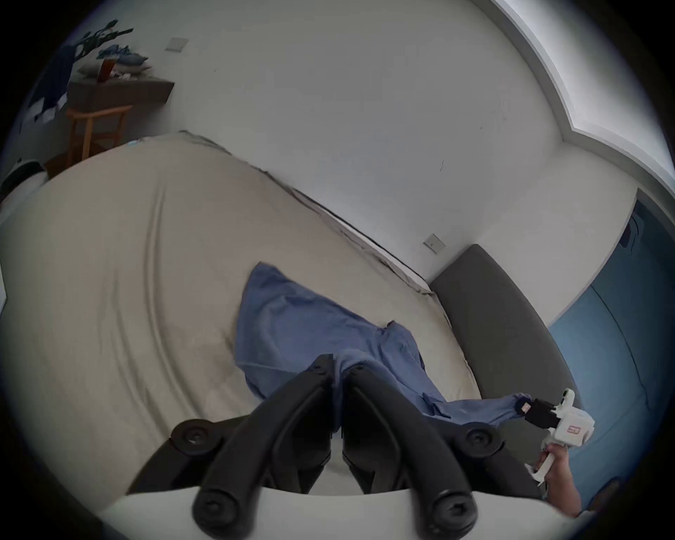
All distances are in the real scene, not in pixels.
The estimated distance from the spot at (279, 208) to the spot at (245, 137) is 0.53m.
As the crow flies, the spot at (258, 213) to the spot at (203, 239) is 0.27m.
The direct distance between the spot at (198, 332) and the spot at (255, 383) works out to 0.13m.
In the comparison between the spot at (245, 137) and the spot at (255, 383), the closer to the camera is the spot at (255, 383).
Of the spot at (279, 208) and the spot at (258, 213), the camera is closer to the spot at (258, 213).
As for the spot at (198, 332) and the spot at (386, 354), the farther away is the spot at (386, 354).
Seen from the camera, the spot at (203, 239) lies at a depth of 0.42m.
